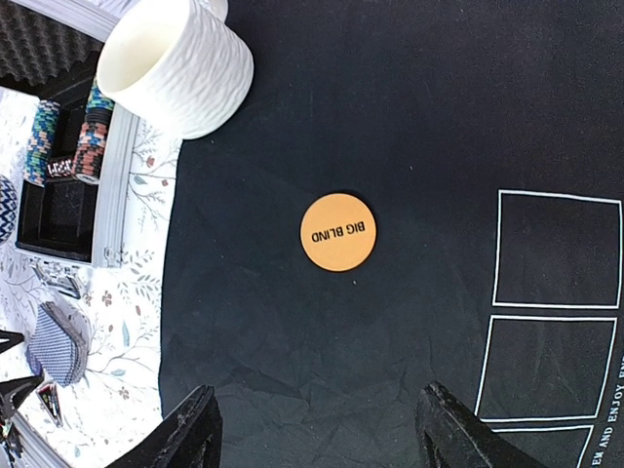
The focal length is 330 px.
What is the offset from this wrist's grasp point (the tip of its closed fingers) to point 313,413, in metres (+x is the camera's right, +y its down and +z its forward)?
(-0.002, 0.073, 0.113)

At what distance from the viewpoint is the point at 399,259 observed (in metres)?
0.199

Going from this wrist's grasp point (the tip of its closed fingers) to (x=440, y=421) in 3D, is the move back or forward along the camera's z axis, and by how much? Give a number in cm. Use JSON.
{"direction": "back", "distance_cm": 2.0}

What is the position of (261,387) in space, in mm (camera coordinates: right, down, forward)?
(-37, 111, 219)

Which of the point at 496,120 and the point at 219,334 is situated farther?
the point at 219,334

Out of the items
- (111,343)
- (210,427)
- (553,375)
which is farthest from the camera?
(111,343)

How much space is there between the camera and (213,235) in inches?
9.51

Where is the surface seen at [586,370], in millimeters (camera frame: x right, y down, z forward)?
(177, 90, 153)

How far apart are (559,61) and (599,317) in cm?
17.8

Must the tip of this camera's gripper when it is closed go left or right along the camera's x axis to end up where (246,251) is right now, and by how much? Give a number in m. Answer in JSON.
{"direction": "left", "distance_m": 0.049}

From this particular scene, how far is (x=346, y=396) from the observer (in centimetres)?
20.1

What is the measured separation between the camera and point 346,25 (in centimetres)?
22.3

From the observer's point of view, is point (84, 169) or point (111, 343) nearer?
point (84, 169)

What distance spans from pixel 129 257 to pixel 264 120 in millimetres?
172

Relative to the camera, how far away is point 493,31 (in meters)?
0.188

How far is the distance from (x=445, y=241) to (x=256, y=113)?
162 millimetres

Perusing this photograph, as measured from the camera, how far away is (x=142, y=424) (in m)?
0.256

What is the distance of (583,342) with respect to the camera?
0.512 feet

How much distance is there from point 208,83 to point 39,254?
26.9 cm

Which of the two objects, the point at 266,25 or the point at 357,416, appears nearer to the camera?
the point at 357,416

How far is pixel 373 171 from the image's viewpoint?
0.208 metres

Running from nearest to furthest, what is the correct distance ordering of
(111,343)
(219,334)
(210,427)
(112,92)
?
(210,427)
(112,92)
(219,334)
(111,343)

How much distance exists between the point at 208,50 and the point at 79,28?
5.38 inches

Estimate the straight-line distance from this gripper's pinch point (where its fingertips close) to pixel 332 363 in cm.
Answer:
11.8

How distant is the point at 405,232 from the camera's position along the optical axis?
200mm

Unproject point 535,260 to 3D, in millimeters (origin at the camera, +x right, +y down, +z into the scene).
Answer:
(136, 18, 173)

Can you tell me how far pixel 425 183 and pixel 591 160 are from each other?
0.120 metres
